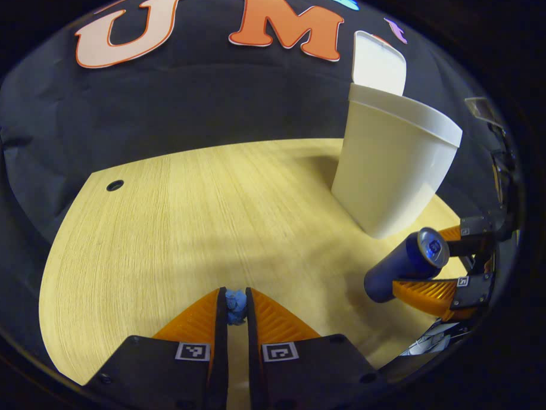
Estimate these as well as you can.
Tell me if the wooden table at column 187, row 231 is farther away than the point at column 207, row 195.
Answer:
No.
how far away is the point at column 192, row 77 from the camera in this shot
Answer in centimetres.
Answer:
Depth: 40.1 centimetres.
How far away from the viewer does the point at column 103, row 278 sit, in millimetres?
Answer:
I'd say 261 millimetres.
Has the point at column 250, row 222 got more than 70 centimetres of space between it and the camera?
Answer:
No.
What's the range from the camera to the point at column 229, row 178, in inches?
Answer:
About 21.3 inches.
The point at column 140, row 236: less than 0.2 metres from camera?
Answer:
No.
